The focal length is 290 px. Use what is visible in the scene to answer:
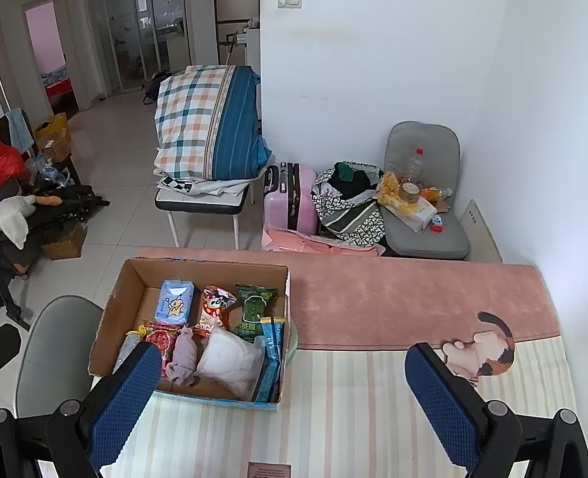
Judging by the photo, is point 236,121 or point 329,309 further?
point 236,121

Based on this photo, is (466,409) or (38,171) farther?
(38,171)

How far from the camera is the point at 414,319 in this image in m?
0.541

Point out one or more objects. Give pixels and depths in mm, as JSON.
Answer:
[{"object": "grey chair", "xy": [51, 351], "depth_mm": 376}, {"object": "pink suitcase", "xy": [289, 199], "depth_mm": 1102}]

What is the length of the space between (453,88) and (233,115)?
0.874m

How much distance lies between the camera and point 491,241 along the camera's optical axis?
888 mm

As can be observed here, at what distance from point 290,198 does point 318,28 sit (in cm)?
64.7

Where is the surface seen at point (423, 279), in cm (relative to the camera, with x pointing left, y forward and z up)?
(-28.5, 60.2, -8.4)

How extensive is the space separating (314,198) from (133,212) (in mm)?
1229

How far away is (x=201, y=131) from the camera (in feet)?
3.556

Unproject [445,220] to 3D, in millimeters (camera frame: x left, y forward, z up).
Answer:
(-624, 1101, 81)

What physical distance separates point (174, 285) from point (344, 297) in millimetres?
336

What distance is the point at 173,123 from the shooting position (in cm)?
108.7

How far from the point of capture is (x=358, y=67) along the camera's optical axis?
922mm

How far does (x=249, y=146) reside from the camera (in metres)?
1.132

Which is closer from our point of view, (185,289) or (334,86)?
(185,289)

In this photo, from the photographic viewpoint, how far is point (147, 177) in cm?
189.8

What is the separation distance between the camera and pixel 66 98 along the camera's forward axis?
280.8 cm
